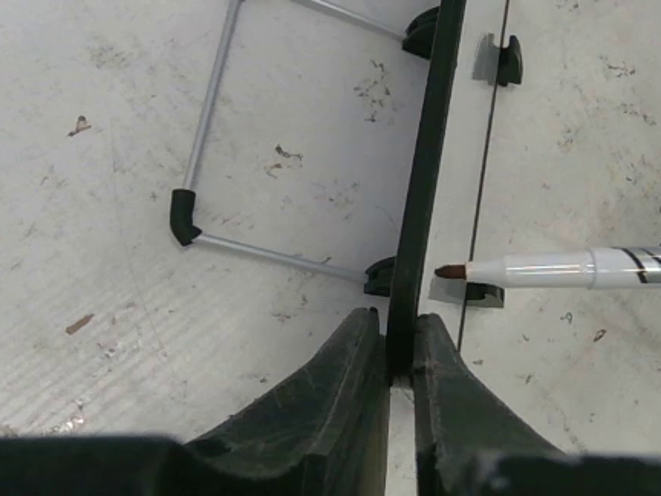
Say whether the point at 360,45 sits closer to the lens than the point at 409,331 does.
No.
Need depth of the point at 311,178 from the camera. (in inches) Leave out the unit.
13.8
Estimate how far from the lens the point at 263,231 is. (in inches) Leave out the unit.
13.2
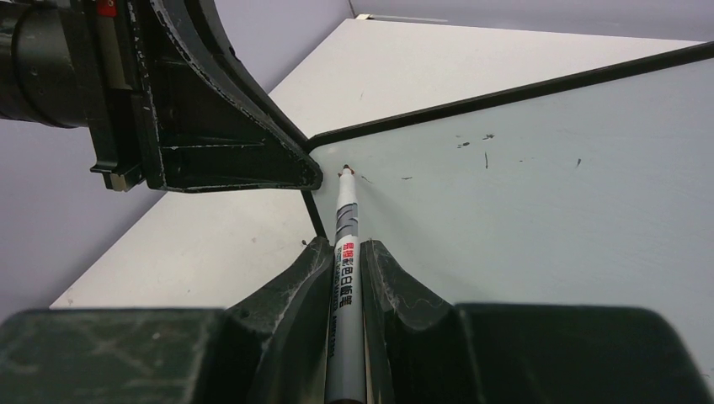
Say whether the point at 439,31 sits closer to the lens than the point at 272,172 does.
No.
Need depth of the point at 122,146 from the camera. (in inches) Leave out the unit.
6.5
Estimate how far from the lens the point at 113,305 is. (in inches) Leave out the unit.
18.4
